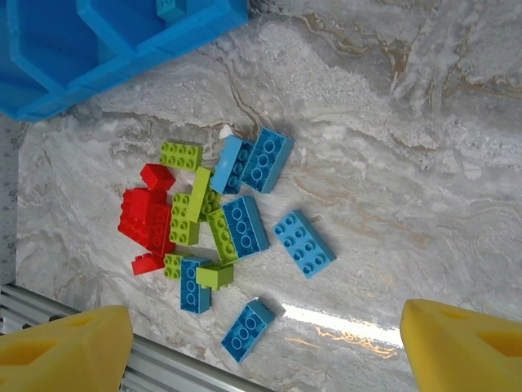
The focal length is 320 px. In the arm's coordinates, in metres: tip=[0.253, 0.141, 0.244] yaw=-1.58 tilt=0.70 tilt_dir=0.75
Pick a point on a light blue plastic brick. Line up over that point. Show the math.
Light blue plastic brick: pixel (296, 233)
Spot straight below the gripper: (391, 242)
Offset right in the picture ~ -0.085 m
Offset up in the picture ~ 0.009 m
Picture right, in the arm's axes = (cos(yaw), sin(yaw)) = (cos(-1.58), sin(-1.58)) = (-0.009, -1.000)
Picture up, in the arm's axes = (-sin(yaw), cos(yaw)) = (1.000, -0.009)
Move = offset right * picture right + offset up * picture up = -0.085 * (-0.009, -1.000) + 0.009 * (1.000, -0.009) = (0.010, 0.085) m
Goal = tip + move = (0.253, 0.141) + (0.010, 0.085) = (0.263, 0.226) m
Distance to move = sqrt(0.010**2 + 0.085**2) = 0.086 m
Lined up to begin with (within 0.02 m)? 0.086 >= 0.02, so no
